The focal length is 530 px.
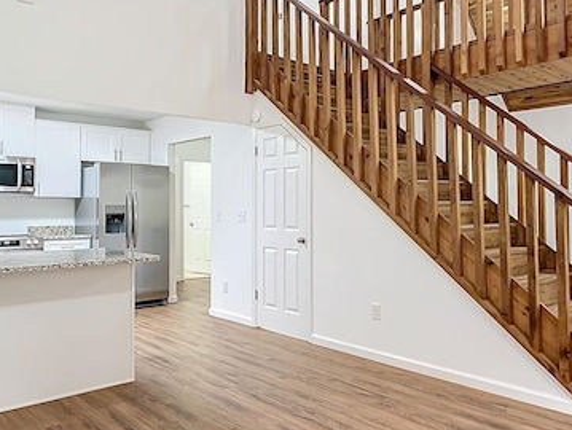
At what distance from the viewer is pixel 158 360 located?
4.27 metres

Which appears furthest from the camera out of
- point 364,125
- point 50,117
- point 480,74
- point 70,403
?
point 50,117

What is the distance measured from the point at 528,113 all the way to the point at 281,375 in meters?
6.26

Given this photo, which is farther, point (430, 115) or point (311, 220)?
point (311, 220)

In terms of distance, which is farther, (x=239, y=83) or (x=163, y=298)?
(x=163, y=298)

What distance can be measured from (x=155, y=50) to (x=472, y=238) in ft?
10.1

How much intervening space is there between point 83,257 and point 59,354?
655 millimetres

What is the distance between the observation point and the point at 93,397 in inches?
138

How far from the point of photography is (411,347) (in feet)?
12.9

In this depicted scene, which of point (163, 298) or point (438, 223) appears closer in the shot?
point (438, 223)

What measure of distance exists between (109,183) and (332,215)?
121 inches

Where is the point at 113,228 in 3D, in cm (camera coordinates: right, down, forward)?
(-205, 15, 636)

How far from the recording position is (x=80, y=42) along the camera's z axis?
4181mm

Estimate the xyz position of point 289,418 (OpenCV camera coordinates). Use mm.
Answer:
(19, 1166, 3112)

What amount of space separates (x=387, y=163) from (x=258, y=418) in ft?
6.81

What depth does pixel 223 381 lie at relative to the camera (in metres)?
3.74

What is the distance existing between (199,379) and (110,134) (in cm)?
420

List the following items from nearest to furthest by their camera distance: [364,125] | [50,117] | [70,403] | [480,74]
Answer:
[70,403] < [480,74] < [364,125] < [50,117]

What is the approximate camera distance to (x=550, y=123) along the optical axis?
7818mm

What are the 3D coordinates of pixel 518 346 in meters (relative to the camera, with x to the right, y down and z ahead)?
(1.44, 0.81, 3.31)

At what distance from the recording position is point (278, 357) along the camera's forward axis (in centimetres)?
430

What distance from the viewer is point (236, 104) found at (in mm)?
5188

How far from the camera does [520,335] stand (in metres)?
3.29
